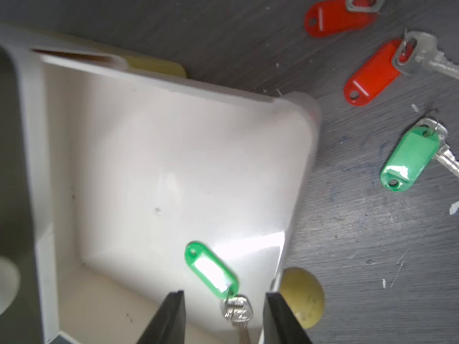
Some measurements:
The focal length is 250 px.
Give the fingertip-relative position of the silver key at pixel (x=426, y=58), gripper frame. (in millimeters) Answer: Right: 124 millimetres, then up: 71 millimetres, then forward: 109 millimetres
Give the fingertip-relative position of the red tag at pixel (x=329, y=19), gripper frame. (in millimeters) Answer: Right: 68 millimetres, then up: 93 millimetres, then forward: 136 millimetres
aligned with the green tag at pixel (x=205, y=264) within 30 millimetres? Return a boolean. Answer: False
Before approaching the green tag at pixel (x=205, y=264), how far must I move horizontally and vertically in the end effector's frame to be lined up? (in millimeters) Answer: Left: 19 millimetres, then down: 58 millimetres
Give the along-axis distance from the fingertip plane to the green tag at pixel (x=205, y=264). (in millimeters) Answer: Approx. 70 millimetres
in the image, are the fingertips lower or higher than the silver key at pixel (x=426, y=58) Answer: Lower
